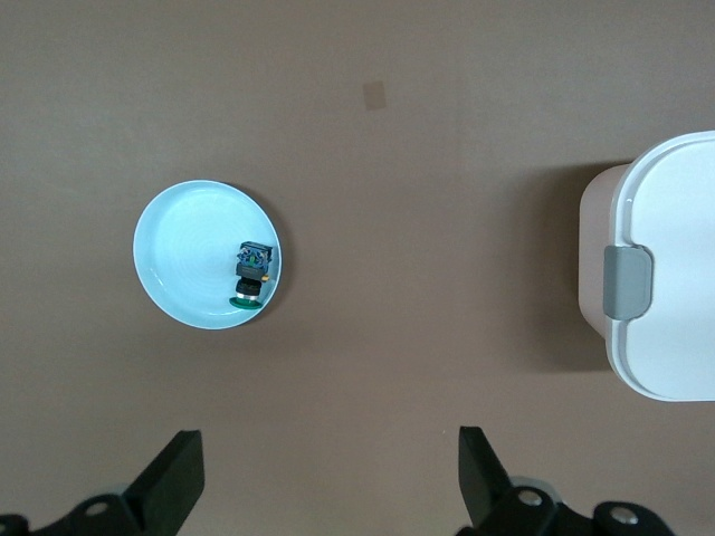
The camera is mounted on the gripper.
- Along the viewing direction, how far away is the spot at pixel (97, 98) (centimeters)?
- 51.3 cm
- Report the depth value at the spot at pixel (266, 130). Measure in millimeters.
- 508 mm
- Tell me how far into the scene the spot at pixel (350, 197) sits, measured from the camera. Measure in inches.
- 20.4 in
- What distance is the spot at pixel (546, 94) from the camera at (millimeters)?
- 480 mm
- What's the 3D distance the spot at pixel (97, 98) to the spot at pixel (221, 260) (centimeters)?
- 24.0 cm
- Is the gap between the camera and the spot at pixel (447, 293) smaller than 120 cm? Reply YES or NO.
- YES
